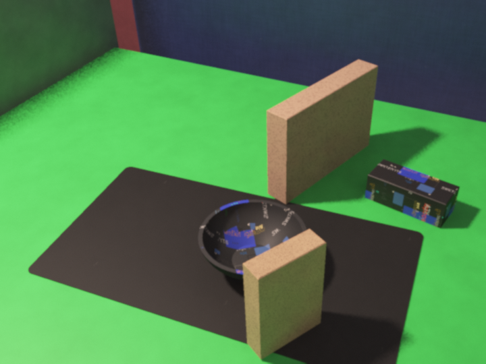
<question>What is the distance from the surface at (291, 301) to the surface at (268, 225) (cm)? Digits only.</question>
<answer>14.9</answer>
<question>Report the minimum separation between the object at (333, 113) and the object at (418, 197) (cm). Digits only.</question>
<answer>5.9</answer>
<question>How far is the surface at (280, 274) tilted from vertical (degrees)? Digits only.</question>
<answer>0</answer>
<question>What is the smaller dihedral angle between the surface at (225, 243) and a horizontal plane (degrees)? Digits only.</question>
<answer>43</answer>
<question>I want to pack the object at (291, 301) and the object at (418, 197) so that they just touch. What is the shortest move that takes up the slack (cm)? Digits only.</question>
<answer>19.3</answer>
